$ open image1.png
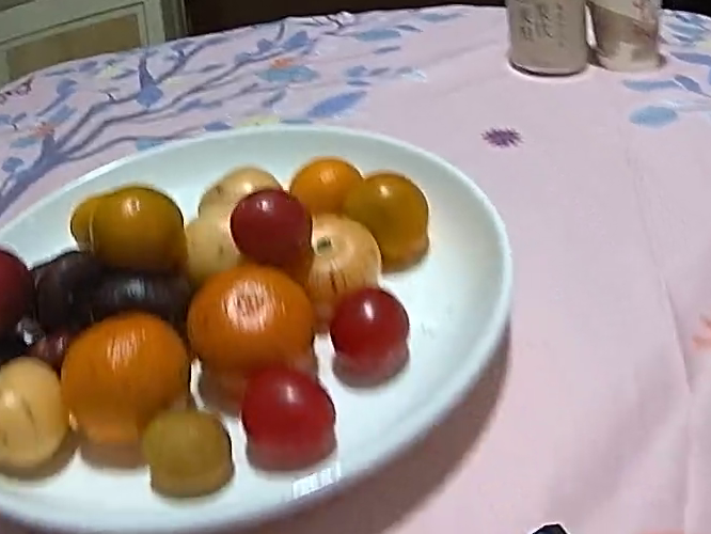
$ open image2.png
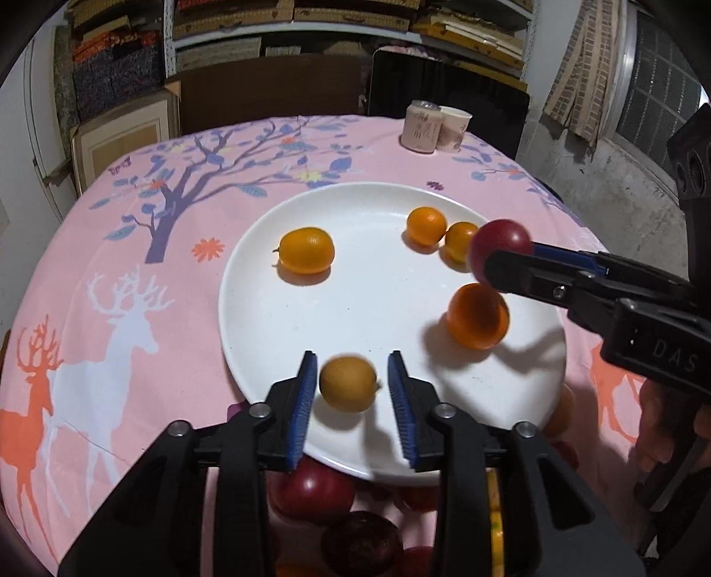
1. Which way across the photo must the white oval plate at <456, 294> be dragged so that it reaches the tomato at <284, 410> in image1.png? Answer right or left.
left
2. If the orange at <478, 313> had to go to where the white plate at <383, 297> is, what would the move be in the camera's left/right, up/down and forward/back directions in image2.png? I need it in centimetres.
left 5.4, then up 0.9, then forward 4.7
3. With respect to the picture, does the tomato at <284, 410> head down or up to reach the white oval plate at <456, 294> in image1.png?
up
